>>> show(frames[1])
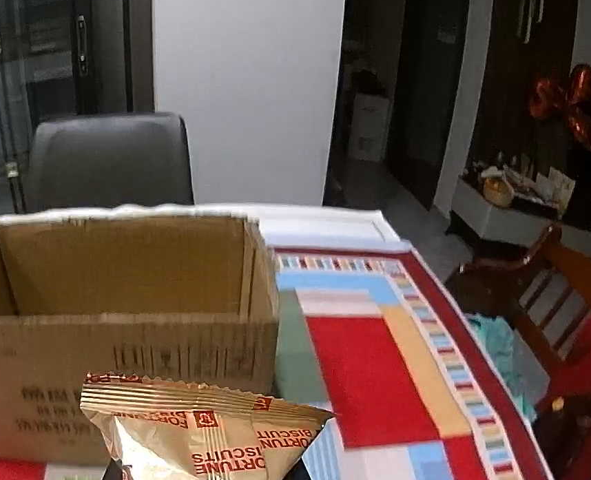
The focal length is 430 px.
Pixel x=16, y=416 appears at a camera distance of 0.23 meters.
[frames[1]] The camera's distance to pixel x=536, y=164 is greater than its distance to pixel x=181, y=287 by 2.05 meters.
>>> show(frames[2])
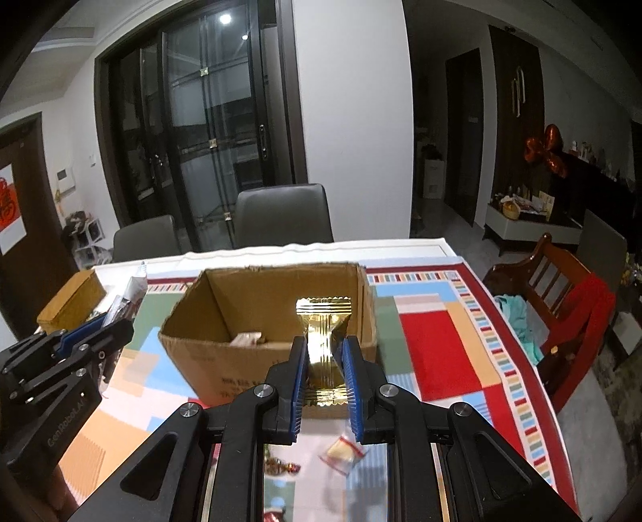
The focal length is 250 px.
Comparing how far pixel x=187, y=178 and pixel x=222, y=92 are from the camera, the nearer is pixel x=222, y=92.
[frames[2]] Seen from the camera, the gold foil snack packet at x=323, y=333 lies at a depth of 0.12 meters.
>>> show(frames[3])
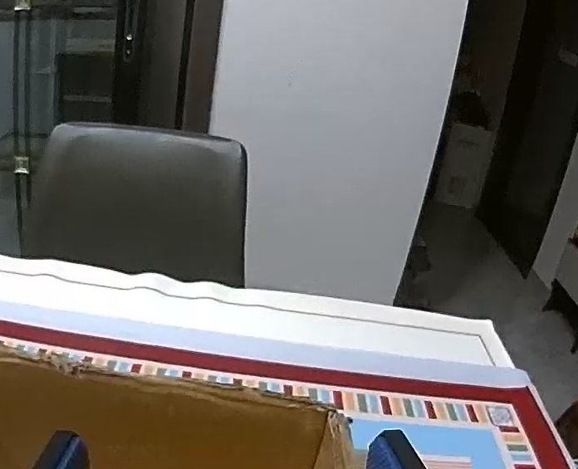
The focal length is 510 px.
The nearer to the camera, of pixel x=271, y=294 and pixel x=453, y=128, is pixel x=271, y=294.
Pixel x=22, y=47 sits 1.28 meters from the camera.
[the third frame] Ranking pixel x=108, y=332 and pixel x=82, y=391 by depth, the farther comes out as pixel x=108, y=332.
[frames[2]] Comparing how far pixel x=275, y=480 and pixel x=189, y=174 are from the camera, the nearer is pixel x=275, y=480.
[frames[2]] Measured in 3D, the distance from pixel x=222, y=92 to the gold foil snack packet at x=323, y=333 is 1.61 meters.
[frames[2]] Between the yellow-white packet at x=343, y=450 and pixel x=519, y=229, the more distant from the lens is pixel x=519, y=229.
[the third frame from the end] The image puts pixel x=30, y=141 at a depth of 1.35 meters.
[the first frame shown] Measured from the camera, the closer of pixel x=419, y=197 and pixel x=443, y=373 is pixel x=443, y=373.
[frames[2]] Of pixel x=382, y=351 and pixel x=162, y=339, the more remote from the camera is pixel x=382, y=351.
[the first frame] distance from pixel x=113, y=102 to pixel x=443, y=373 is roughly 1.37 meters
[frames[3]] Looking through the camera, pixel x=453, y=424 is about 0.47 meters away.
